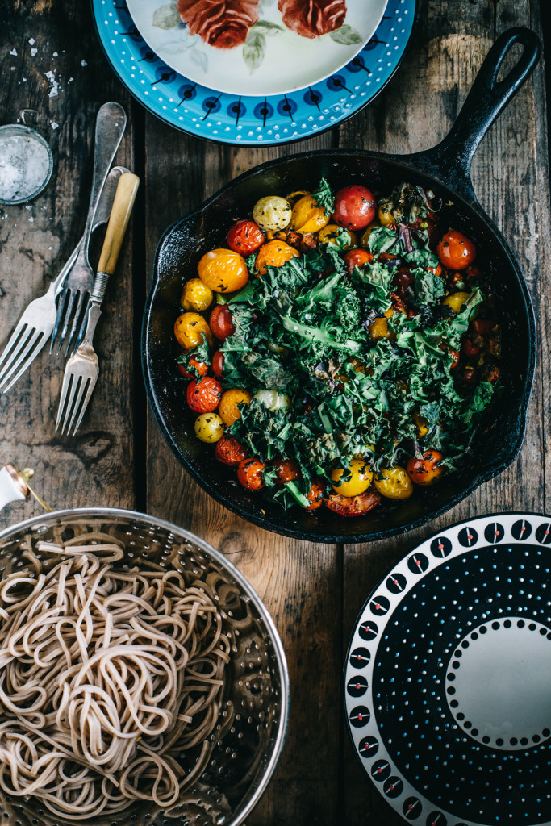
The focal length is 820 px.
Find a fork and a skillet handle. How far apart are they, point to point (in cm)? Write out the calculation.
Fork: pixel (85, 352), depth ≈ 61.8 cm
Skillet handle: pixel (481, 110), depth ≈ 55.2 cm
Offset across the image ≈ 32.1 cm
Depth offset = 61.8 - 55.2 = 6.6 cm
Distance = √(offset across the image² + depth offset²) = √(32.1² + 6.6²) = 32.8 cm
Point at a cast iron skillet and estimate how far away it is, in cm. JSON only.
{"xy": [377, 177], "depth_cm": 57.7}
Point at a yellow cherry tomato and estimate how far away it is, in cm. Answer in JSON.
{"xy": [223, 270], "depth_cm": 57.2}
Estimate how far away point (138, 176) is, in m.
0.629
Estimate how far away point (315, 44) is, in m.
0.601
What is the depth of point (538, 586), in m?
0.598
